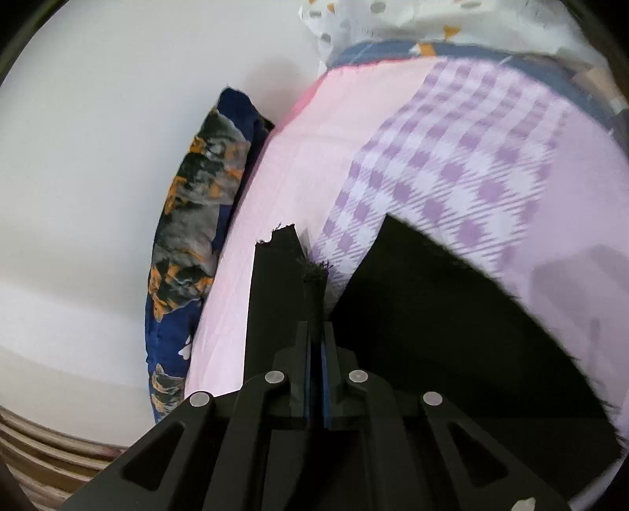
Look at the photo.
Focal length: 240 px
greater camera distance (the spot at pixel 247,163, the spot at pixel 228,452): The spot at pixel 247,163.
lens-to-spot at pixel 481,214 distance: 9.3 centimeters.
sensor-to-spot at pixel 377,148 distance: 16.0 centimeters.
